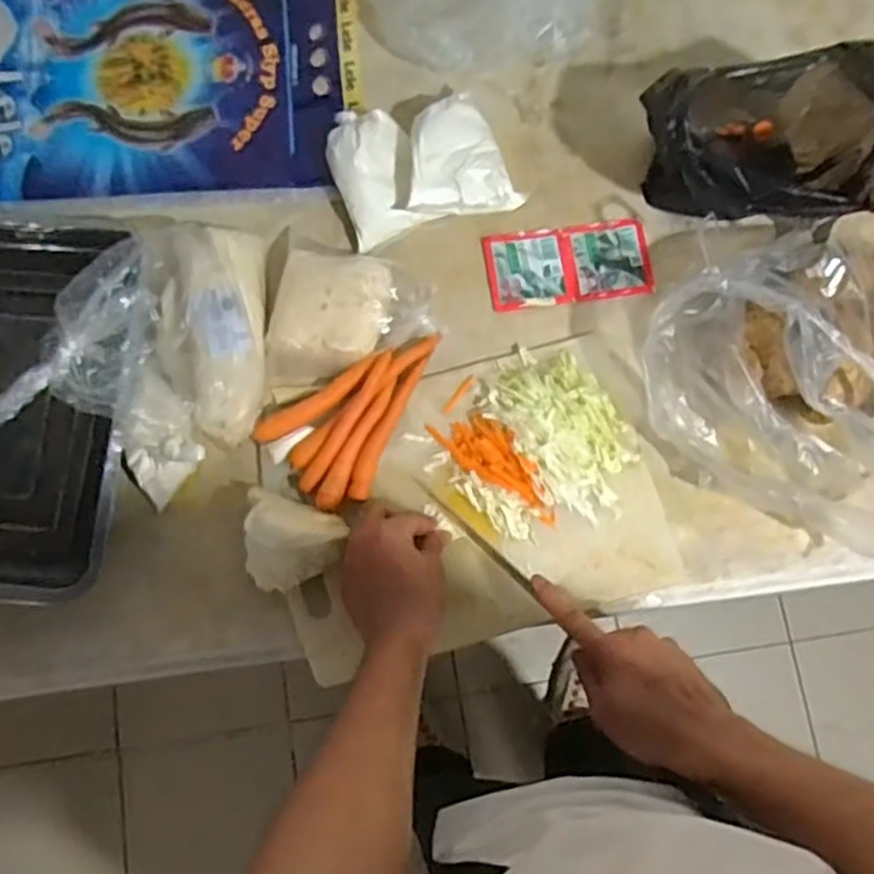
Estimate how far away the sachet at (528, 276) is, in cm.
75.0
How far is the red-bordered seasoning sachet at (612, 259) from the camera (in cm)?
75.6
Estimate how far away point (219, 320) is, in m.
0.663
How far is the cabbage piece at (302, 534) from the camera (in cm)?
63.0
